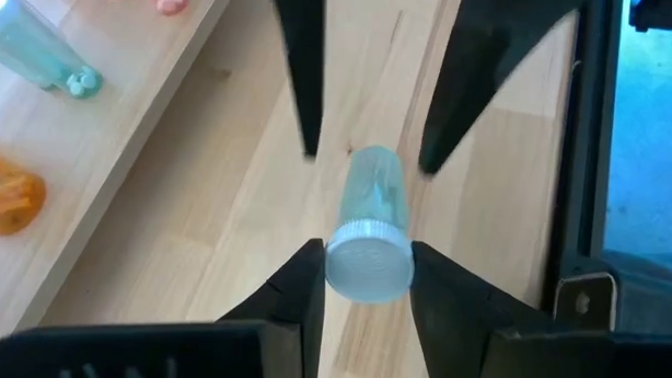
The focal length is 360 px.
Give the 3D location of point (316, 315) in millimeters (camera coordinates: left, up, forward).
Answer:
(4, -24, 67)

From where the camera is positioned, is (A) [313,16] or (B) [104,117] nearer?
(A) [313,16]

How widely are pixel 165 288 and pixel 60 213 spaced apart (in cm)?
7.2

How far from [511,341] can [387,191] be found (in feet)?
0.24

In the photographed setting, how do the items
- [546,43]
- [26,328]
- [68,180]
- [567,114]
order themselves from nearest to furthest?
[26,328] → [68,180] → [567,114] → [546,43]

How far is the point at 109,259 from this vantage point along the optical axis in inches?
9.13

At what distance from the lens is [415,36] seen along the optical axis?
10.37 inches

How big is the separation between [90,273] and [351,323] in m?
0.17

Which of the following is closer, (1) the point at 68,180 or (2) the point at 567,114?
(1) the point at 68,180

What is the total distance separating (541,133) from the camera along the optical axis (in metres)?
0.22

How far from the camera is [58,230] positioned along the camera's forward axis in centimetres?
19.3

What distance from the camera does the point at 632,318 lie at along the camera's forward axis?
0.13 meters

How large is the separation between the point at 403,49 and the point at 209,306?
8.62 inches

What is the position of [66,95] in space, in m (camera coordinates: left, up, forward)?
(0.175, 0.060, 0.229)

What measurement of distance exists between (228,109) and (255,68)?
0.04 m

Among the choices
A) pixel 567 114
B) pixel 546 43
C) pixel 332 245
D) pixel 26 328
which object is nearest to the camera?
pixel 332 245

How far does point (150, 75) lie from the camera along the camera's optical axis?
0.23 metres

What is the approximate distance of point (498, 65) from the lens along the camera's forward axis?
104mm

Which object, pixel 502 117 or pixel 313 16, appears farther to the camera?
pixel 502 117

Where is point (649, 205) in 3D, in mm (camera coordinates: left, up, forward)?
(-880, -46, 974)

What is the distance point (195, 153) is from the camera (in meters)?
0.25

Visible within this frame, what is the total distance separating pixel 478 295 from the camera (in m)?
0.07

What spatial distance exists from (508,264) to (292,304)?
0.17 meters
